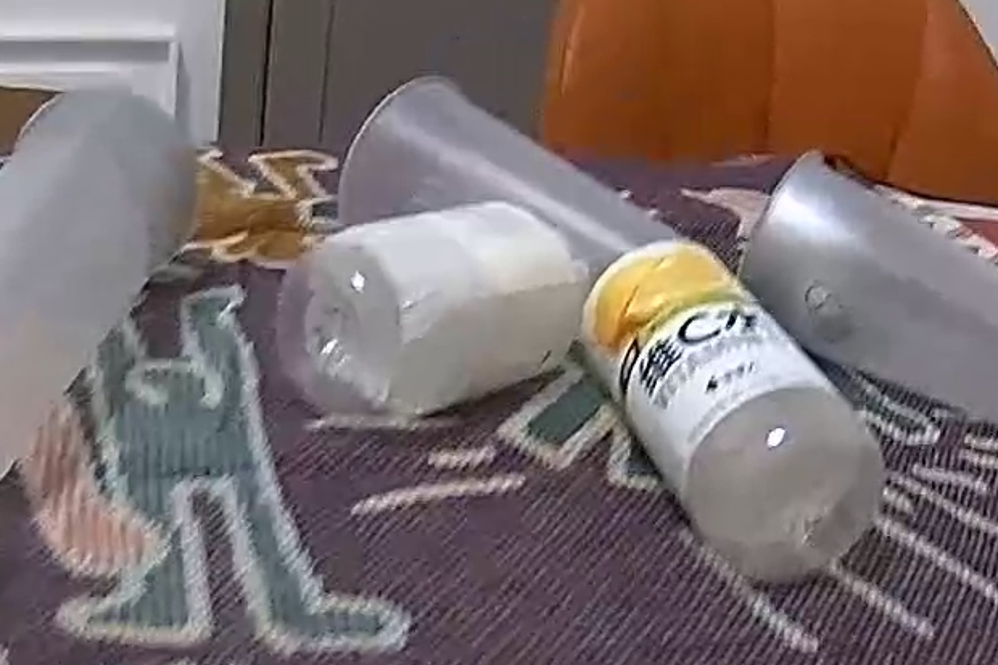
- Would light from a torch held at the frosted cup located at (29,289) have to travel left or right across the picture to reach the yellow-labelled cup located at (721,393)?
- right
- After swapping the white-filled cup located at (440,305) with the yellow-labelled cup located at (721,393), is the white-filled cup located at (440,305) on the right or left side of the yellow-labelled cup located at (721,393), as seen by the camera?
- right
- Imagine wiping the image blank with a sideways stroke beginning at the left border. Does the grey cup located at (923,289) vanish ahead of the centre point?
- no
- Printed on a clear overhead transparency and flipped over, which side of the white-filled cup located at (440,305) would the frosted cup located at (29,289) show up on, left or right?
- right
